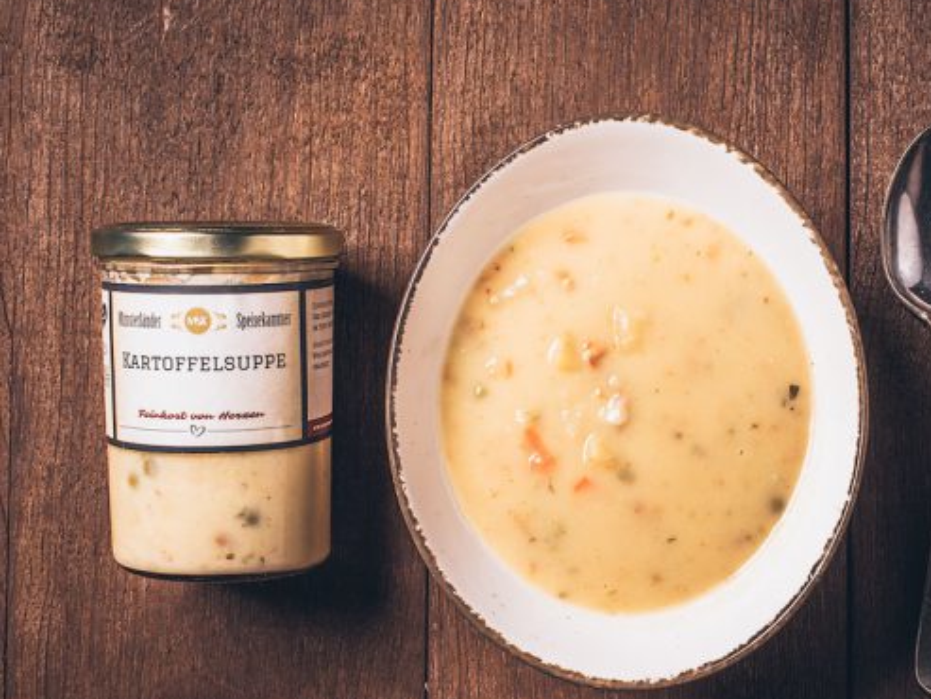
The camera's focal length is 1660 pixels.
Q1. Tell me how far into the scene the ceramic bowl seen at [829, 429] sits, measured from the camera. Answer in inches.
A1. 22.4

Q2. does the camera sit more than 9.5 inches from the jar lid seen at [216, 240]
A2. yes

Q3. Let me check the distance from the jar lid seen at [216, 240] to the glass jar seen at [220, 397]. Answer in inches.
A3. 2.0

Q4. Say how far the point at [454, 138] is from the ceramic bowl seen at [829, 429]. Answer in inches.
A4. 6.8

